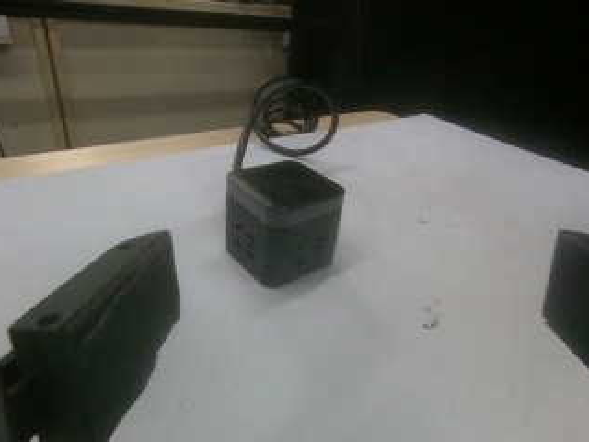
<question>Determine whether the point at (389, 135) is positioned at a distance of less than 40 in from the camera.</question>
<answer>Yes</answer>
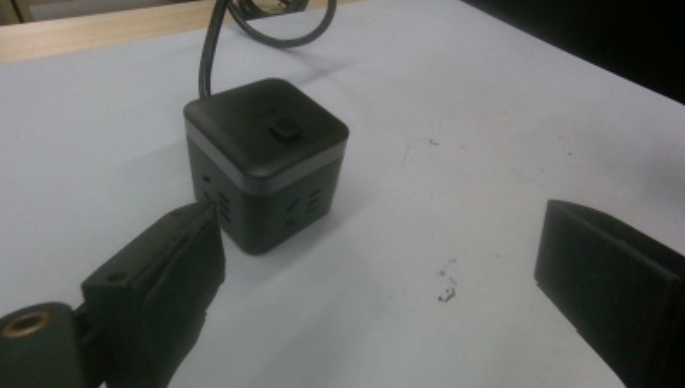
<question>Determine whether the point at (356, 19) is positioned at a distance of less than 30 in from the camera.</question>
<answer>Yes</answer>
